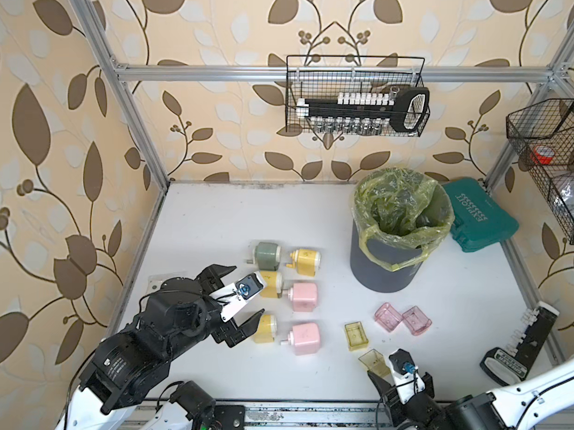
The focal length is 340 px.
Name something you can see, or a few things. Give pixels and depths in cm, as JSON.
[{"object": "pink transparent shavings tray", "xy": [385, 314], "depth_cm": 91.4}, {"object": "green plastic bin liner", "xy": [399, 214], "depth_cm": 90.5}, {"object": "socket set holder black", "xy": [403, 110], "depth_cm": 84.8}, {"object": "green plastic tool case", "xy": [481, 220], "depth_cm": 105.6}, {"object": "grey trash bin", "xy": [378, 277], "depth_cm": 98.1}]
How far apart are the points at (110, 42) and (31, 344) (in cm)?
73.7
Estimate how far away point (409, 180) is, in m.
0.855
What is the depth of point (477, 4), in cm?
81.4
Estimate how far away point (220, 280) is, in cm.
58.6
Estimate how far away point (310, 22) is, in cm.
84.4
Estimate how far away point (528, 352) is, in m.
0.850
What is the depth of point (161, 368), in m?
0.449
